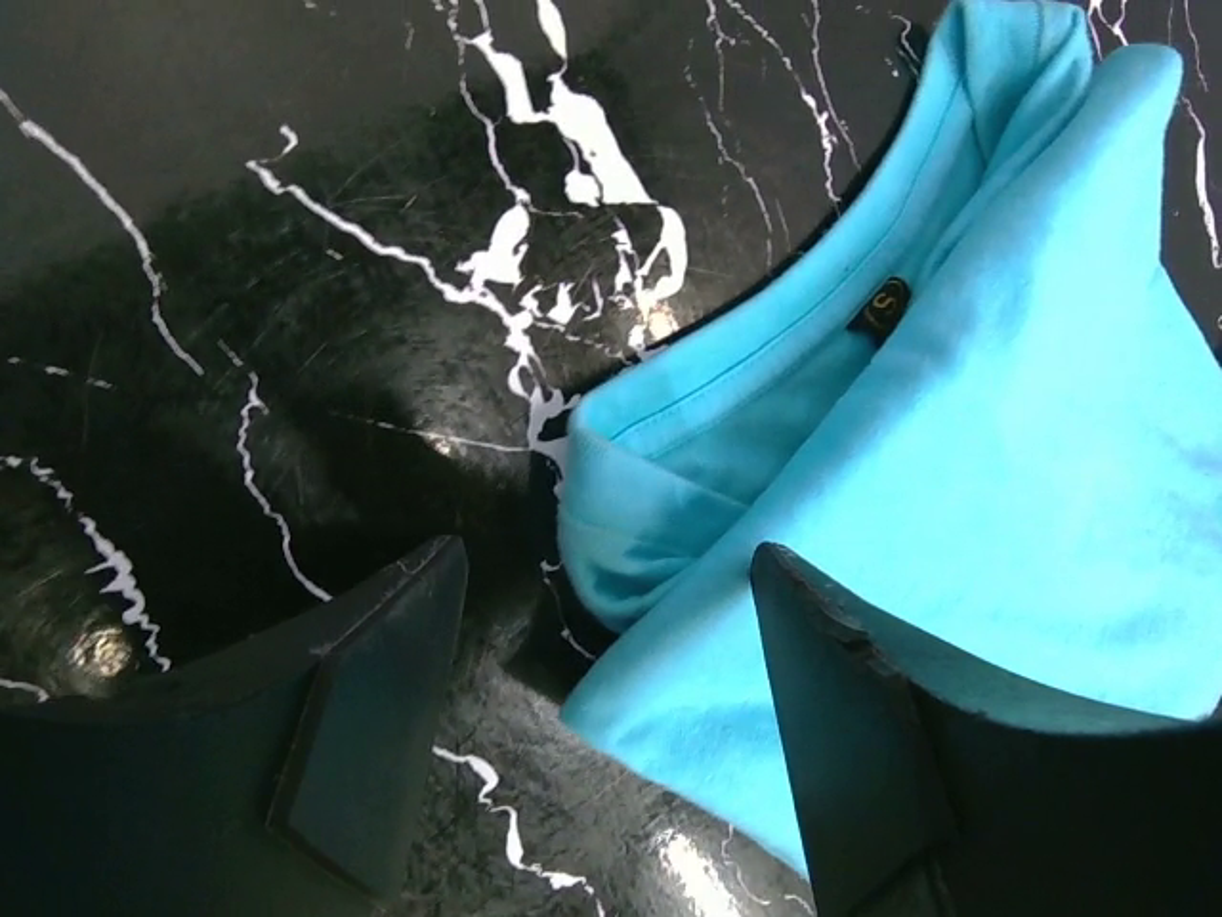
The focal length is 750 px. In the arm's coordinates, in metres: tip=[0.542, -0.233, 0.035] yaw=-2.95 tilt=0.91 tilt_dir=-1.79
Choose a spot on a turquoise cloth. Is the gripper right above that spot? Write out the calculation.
Turquoise cloth: pixel (1003, 472)
Going straight down, the gripper lands at: (585, 555)
Error right in the picture ~ 0.103 m
Error up in the picture ~ 0.017 m
Picture right, in the arm's axes = (cos(yaw), sin(yaw)) = (cos(-2.95), sin(-2.95)) = (-0.982, -0.190)
Picture up, in the arm's axes = (-sin(yaw), cos(yaw)) = (0.190, -0.982)
Move = error right * picture right + error up * picture up = 0.103 * (-0.982, -0.190) + 0.017 * (0.190, -0.982) = (-0.098, -0.036) m
New position = tip + move = (0.542, -0.233) + (-0.098, -0.036) = (0.444, -0.269) m
Length of the move = sqrt((-0.098)**2 + (-0.036)**2) = 0.104 m
Lined up (within 0.02 m)? 0.104 >= 0.02, so no
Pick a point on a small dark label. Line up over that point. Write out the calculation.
Small dark label: pixel (884, 310)
Going straight down, the gripper lands at: (585, 555)
Error right in the picture ~ 0.082 m
Error up in the picture ~ 0.057 m
Picture right, in the arm's axes = (cos(yaw), sin(yaw)) = (cos(-2.95), sin(-2.95)) = (-0.982, -0.190)
Picture up, in the arm's axes = (-sin(yaw), cos(yaw)) = (0.190, -0.982)
Move = error right * picture right + error up * picture up = 0.082 * (-0.982, -0.190) + 0.057 * (0.190, -0.982) = (-0.070, -0.072) m
New position = tip + move = (0.542, -0.233) + (-0.070, -0.072) = (0.472, -0.305) m
Length of the move = sqrt((-0.070)**2 + (-0.072)**2) = 0.100 m
Already lined up (within 0.02 m)? 0.100 >= 0.02, so no
